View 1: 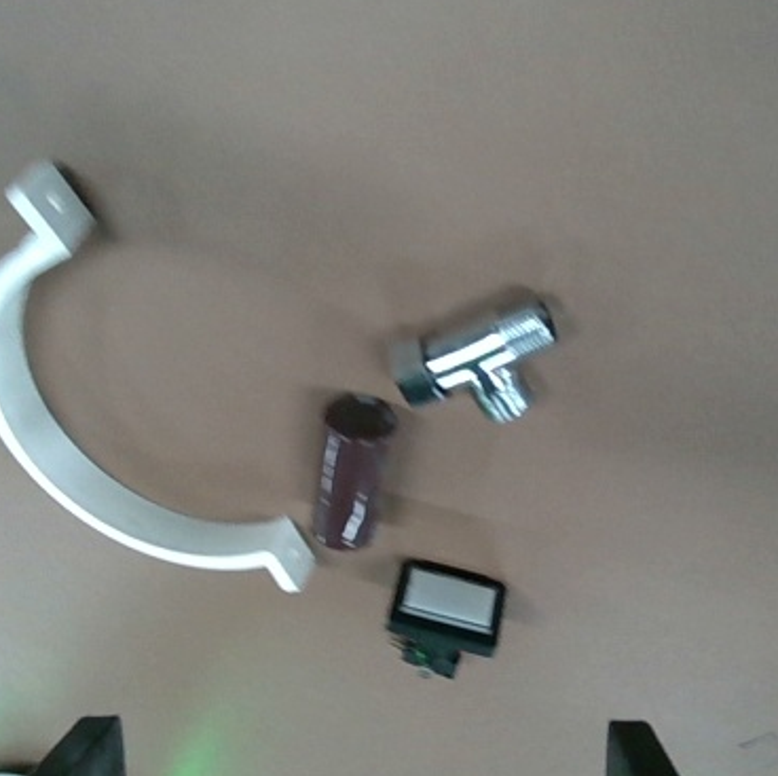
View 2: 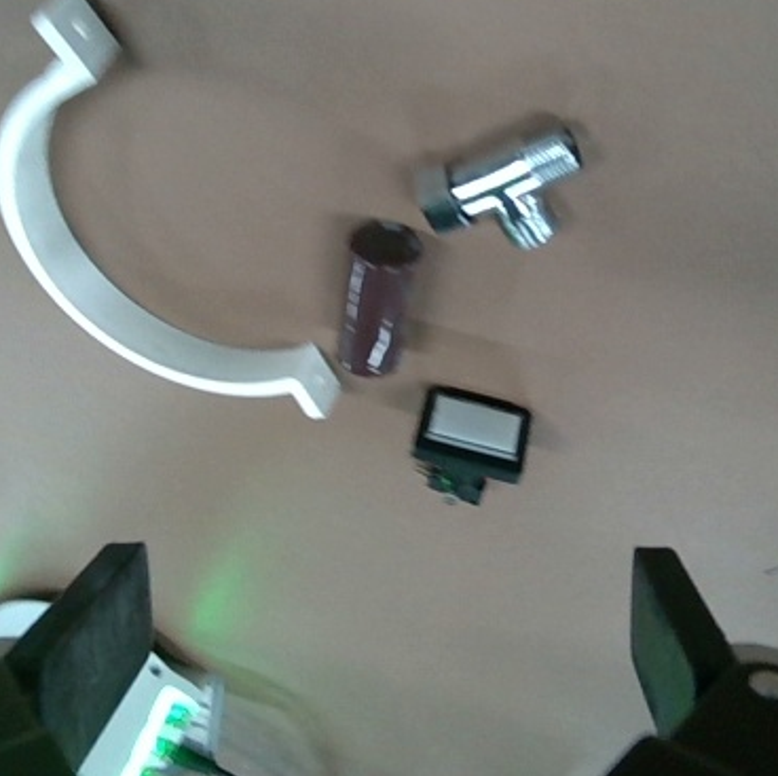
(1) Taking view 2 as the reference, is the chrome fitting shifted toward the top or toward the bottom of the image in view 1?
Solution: toward the bottom
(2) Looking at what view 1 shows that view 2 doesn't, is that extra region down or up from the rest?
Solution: up
